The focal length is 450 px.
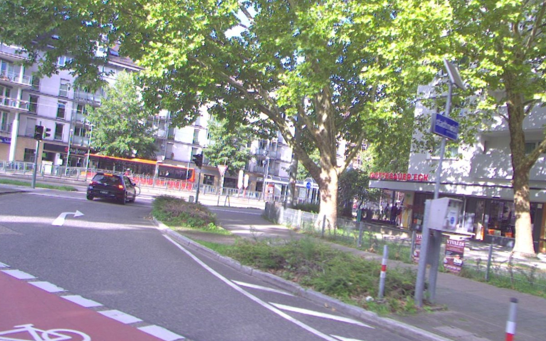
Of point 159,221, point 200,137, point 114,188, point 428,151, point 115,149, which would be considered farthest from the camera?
point 200,137

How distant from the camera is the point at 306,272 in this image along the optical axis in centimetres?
802

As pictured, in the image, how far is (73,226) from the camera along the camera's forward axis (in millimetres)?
11871

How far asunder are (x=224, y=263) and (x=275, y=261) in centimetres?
142

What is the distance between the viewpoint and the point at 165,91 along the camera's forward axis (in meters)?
26.4

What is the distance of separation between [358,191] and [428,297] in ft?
89.1

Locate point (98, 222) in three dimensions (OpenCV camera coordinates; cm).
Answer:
(-518, 152, 1374)

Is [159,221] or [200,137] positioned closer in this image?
[159,221]

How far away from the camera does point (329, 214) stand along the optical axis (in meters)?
21.1

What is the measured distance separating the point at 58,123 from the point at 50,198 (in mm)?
48483

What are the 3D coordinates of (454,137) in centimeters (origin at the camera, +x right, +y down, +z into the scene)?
(299, -53, 720)

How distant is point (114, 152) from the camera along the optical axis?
56020 mm

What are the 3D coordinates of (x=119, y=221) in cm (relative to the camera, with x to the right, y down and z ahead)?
(-493, 161, 1470)

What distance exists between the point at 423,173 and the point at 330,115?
13.0 m

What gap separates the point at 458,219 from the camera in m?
6.84

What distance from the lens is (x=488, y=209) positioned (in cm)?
2598

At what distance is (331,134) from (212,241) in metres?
11.4

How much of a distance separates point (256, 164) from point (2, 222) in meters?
64.3

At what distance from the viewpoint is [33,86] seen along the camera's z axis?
5907 centimetres

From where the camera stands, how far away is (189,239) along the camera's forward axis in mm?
12034

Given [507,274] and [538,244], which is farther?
[538,244]

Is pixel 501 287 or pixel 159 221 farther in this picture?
pixel 159 221

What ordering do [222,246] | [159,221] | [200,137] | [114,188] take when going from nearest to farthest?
1. [222,246]
2. [159,221]
3. [114,188]
4. [200,137]
